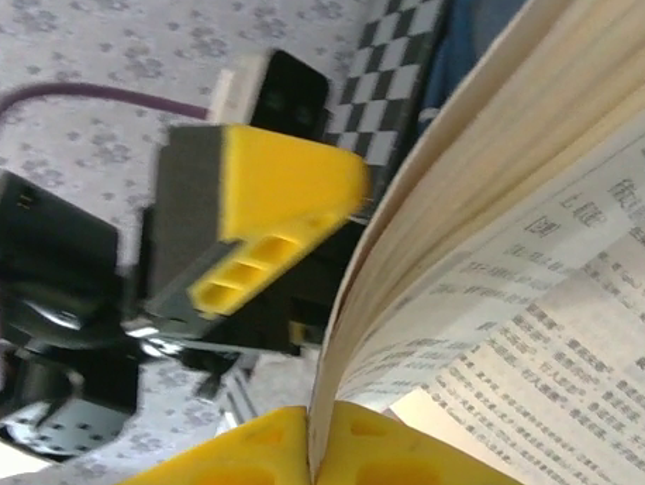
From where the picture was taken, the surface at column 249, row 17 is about 702 mm away.
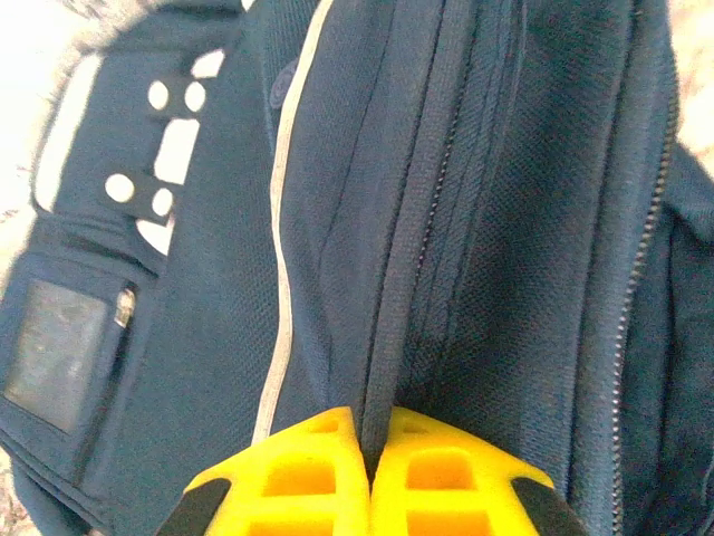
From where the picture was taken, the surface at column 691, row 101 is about 252 mm away.
